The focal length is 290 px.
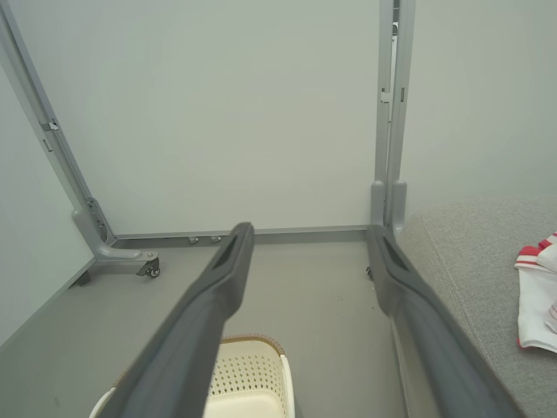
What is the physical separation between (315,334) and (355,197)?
42.3 centimetres

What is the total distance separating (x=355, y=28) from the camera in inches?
26.39

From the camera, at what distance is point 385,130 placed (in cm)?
77.8

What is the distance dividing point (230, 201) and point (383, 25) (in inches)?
25.73

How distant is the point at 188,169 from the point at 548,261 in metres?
0.875

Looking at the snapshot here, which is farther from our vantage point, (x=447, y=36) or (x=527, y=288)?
(x=447, y=36)

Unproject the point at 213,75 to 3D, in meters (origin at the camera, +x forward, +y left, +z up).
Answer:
(0.771, 0.172, 0.357)

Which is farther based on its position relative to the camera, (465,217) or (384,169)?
(384,169)

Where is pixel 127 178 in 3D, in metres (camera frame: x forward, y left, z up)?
(0.959, 0.490, 0.099)

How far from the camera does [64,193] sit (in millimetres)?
865

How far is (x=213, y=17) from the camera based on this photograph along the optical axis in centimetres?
70.2

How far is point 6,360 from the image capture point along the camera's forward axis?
0.760m

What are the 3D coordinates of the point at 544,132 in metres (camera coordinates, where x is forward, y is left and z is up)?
(0.698, -0.717, 0.208)

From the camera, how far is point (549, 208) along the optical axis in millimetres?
399

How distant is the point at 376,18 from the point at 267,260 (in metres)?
0.748

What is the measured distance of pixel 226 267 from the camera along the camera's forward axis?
89 mm

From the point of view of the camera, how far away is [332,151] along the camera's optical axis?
0.826m

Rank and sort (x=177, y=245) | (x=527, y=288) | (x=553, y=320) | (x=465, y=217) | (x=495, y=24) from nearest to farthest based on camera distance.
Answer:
1. (x=553, y=320)
2. (x=527, y=288)
3. (x=465, y=217)
4. (x=495, y=24)
5. (x=177, y=245)

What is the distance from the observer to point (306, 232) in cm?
101.6

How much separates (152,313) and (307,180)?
591 mm

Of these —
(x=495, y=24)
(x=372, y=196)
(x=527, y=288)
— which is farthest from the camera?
(x=372, y=196)

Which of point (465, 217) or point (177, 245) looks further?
point (177, 245)

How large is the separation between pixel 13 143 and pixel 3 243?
0.811 feet
